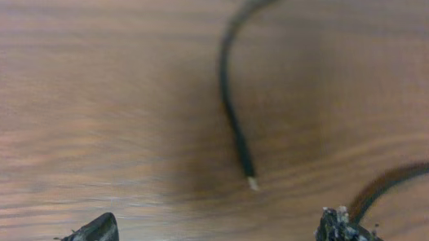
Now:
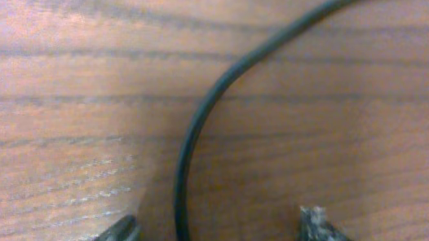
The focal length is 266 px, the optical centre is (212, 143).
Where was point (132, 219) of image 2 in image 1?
on the gripper
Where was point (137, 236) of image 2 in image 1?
on the gripper
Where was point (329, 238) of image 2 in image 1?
on the gripper
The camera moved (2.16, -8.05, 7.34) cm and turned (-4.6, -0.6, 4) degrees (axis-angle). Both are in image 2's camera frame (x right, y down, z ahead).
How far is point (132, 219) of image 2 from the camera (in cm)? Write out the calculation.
Match in image 1: it moves with the camera, so can't triangulate
Depth by eye ~ 8.9 cm
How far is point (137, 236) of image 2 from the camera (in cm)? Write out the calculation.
Match in image 1: it moves with the camera, so can't triangulate
Depth by eye ~ 9.1 cm
